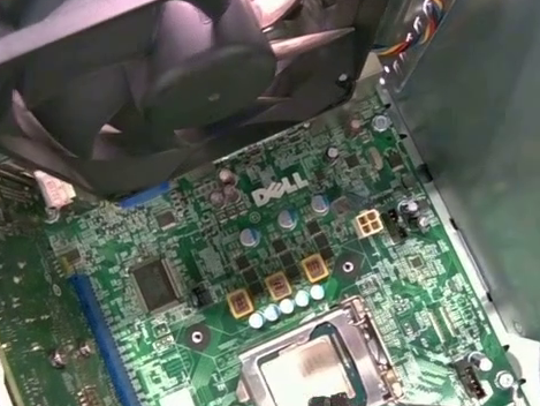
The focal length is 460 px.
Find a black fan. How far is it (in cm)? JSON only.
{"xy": [139, 97], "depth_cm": 10.7}
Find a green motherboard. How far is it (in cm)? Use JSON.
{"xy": [291, 272], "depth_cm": 20.8}
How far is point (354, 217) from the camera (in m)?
0.212
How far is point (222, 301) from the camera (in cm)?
20.6
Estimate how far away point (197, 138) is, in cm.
15.8
